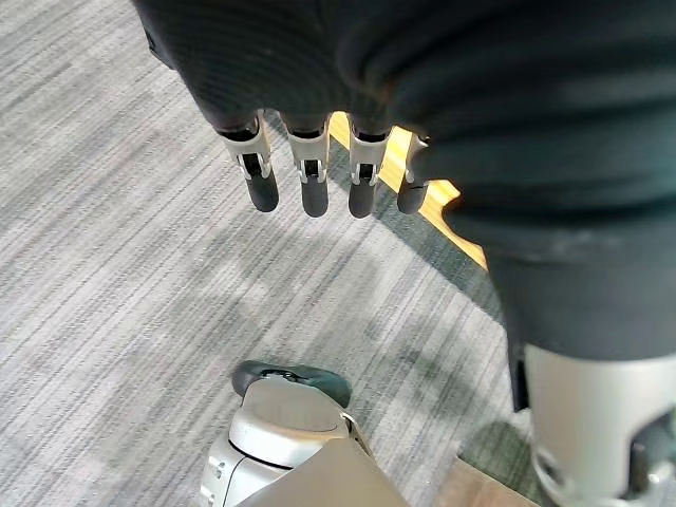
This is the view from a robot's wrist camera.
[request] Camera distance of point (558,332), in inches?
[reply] 2.4 in.
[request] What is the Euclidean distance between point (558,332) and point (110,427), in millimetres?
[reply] 564 mm.
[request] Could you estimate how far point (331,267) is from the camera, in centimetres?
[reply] 53.0 cm.
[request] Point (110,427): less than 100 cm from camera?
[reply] Yes.
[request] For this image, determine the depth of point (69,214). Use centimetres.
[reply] 46.5 cm.
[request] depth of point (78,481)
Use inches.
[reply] 16.5 in.
